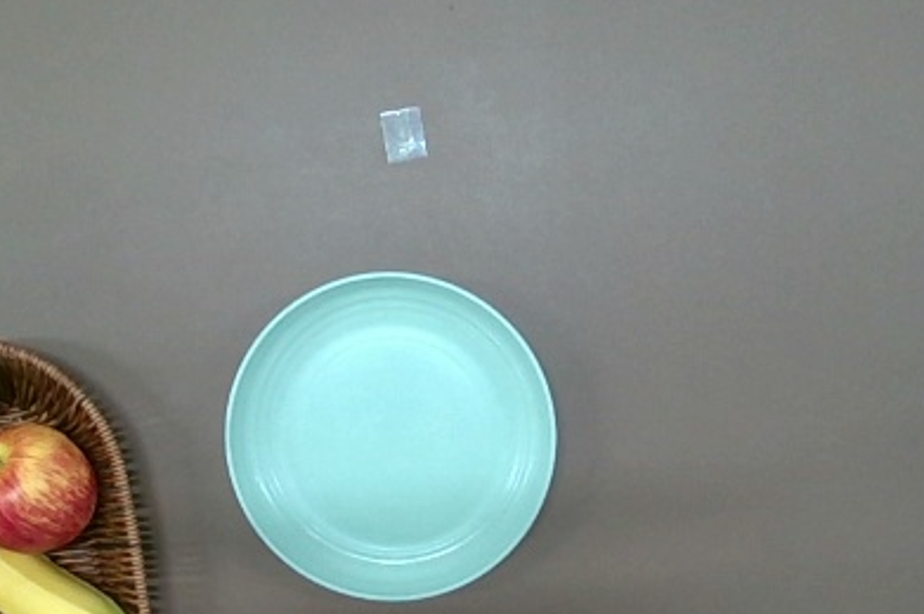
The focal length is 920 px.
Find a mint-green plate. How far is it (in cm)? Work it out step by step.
Position in the image: (393, 435)
Endpoints: (228, 435), (554, 435)
Size in the image = 554 - 228 = 326 px
Physical size ≈ 19.6 cm
Distance = focal length × physical size / size in the image = 920 × 19.6 / 326 = 55.3 cm
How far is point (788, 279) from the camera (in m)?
0.55
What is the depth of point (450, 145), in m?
0.55
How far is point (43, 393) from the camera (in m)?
0.55
